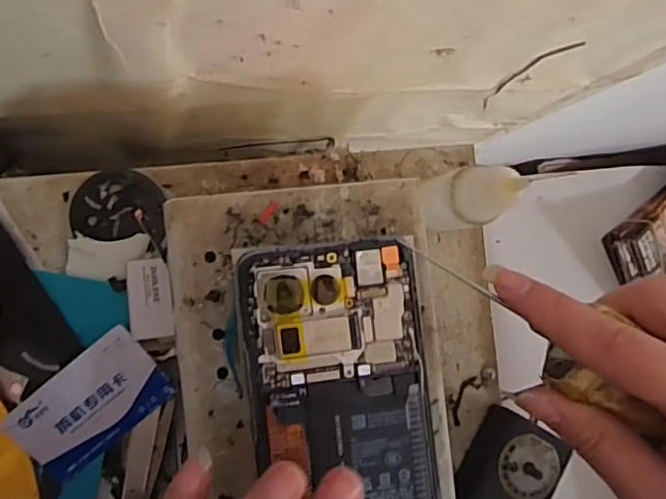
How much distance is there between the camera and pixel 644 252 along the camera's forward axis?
833 millimetres

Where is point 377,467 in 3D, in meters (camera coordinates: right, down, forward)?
(0.018, 0.090, 0.236)

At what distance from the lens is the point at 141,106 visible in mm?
406

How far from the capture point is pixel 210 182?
1.187 feet

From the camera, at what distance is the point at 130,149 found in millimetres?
504

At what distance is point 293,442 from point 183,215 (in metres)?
0.124

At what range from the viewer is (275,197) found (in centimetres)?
29.3

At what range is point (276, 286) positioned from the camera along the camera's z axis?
0.754 ft

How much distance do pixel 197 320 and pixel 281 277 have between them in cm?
7.5

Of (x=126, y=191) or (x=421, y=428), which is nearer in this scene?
(x=421, y=428)

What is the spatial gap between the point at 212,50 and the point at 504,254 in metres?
0.688

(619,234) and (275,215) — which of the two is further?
(619,234)

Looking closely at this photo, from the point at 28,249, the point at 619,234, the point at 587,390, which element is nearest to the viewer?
the point at 587,390

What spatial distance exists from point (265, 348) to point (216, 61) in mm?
208

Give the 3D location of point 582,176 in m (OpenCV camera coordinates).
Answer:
(0.377, -0.111, 0.902)

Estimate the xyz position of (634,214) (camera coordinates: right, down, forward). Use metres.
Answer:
(0.431, -0.050, 0.858)

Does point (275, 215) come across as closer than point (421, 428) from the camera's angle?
No

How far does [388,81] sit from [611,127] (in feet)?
1.846

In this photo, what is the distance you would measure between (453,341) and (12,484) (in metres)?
0.284

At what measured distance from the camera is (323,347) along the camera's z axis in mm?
230

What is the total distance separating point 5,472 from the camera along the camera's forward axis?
31.2 centimetres

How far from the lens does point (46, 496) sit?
1.057 feet

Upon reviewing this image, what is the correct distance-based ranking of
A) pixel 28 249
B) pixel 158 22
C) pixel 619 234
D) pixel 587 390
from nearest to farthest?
1. pixel 587 390
2. pixel 158 22
3. pixel 28 249
4. pixel 619 234
